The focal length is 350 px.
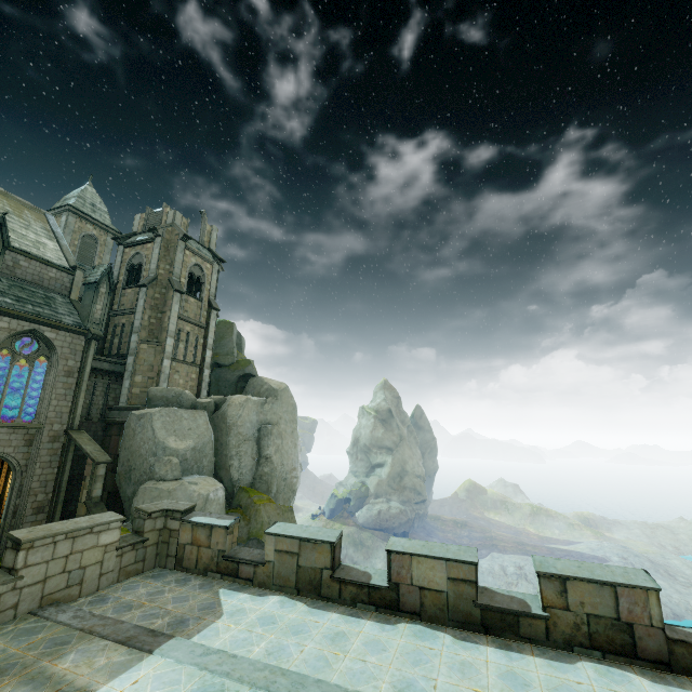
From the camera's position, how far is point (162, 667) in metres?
6.54

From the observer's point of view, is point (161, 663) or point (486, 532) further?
point (486, 532)

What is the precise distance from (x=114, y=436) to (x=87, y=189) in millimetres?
30272

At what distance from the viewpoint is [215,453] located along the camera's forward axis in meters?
25.1

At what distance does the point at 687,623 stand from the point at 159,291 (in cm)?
6949

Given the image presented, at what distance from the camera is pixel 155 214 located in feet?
98.7

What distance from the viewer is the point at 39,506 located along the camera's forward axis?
19.9 metres

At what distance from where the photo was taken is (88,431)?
22859 millimetres

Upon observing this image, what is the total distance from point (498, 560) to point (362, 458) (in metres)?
29.6

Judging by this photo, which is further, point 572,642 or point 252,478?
point 252,478

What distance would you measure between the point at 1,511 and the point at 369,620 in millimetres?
26432

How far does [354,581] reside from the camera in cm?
935

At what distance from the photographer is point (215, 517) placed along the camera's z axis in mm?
11711

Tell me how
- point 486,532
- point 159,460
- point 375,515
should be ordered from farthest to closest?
1. point 486,532
2. point 375,515
3. point 159,460

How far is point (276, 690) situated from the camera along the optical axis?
6.02 m

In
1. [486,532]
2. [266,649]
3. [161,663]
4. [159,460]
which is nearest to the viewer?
[161,663]

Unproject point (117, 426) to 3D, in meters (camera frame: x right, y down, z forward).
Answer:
(-15.59, 5.49, 23.59)

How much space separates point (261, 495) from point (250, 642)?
17196mm

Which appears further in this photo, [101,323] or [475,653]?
[101,323]

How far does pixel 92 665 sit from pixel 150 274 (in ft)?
84.7

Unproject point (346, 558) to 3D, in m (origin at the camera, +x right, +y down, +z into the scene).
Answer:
(0.08, 33.18, 54.03)

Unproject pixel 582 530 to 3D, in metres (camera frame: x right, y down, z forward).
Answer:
(47.24, 36.86, 69.19)

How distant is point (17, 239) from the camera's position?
908 inches
